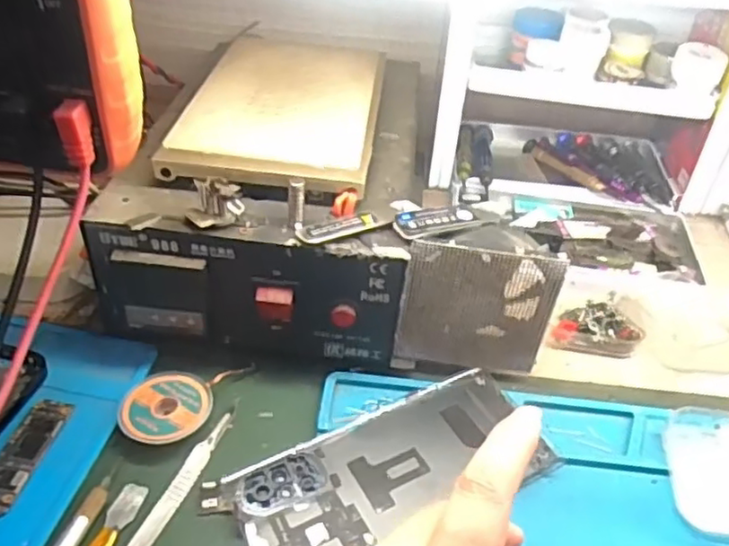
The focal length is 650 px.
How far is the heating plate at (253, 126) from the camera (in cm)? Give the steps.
Edges: (154, 153), (372, 151)
Actual size ≈ 13.6 cm
Apparent size = sqrt((372 - 154)^2 + (153 - 151)^2) = 218 px
Depth = focal length * actual size / apparent size = 650 * 13.6 / 218 = 40.6 cm
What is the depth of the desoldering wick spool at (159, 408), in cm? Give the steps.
Edges: (119, 409), (212, 408)
Actual size ≈ 4.7 cm
Apparent size = sqrt((212 - 119)^2 + (409 - 408)^2) = 93 px
Depth = focal length * actual size / apparent size = 650 * 4.7 / 93 = 32.8 cm
